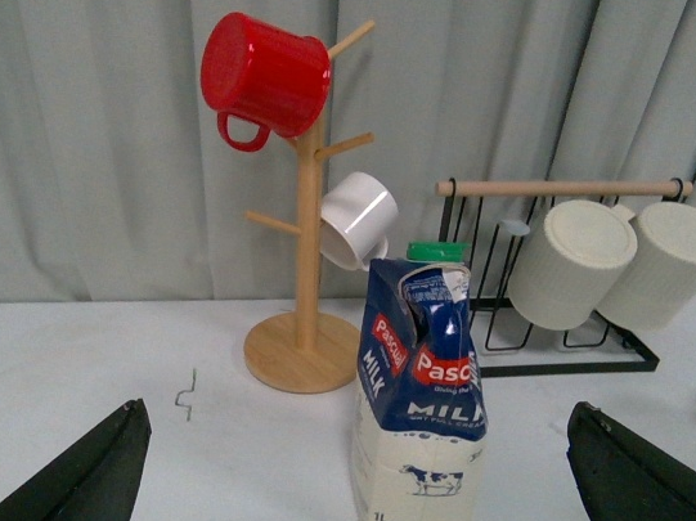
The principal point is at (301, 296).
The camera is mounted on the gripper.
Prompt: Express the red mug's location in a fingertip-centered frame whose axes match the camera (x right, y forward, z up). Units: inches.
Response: -1.3, 9.2, 6.5

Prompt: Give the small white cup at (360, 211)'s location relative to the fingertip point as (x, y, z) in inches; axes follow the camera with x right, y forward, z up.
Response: 1.7, 14.0, 3.8

